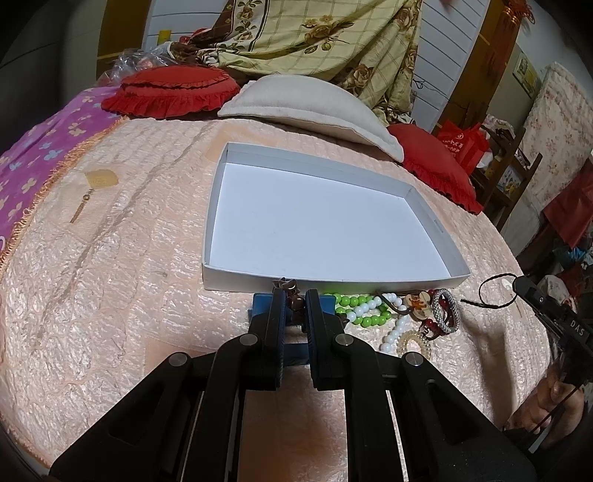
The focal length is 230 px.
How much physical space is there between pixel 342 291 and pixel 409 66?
1.149 meters

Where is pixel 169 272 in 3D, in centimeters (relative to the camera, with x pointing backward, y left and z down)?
(-17.3, 10.5, 2.5)

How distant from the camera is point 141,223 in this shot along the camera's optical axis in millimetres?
187

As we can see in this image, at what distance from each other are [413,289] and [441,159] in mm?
515

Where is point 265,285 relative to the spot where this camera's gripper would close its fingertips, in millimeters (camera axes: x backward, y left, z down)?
(-45, 21, -2)

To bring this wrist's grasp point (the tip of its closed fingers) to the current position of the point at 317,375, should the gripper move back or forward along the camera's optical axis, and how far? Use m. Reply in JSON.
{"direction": "back", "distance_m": 0.064}

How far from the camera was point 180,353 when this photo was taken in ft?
0.226

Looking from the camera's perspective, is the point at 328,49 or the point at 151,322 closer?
the point at 151,322

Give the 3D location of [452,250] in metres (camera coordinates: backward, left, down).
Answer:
(-0.290, -0.246, 0.012)

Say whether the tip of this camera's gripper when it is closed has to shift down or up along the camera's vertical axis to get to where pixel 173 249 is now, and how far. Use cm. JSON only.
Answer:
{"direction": "up", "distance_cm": 2.9}

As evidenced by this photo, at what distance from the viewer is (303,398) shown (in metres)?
0.137

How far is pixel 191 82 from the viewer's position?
0.362 metres

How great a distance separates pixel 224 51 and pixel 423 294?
1.009 meters

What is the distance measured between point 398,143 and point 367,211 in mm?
293

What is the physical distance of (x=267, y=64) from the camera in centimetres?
72.4

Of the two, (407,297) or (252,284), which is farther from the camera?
(407,297)

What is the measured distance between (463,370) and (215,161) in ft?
1.373

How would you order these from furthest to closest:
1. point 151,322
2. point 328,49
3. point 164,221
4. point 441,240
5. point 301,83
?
point 328,49 > point 301,83 > point 441,240 > point 164,221 > point 151,322

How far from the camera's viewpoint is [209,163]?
28.4cm

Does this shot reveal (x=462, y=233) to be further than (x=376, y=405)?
Yes

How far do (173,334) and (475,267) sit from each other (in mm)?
470

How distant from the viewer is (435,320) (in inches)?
8.44

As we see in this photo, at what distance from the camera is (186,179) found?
0.817 feet

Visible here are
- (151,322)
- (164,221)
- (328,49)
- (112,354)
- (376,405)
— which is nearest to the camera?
(376,405)

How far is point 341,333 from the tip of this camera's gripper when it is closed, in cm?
5.2

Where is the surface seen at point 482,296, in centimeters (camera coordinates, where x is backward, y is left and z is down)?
(-27.8, -31.7, 8.9)

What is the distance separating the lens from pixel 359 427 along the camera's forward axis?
0.042m
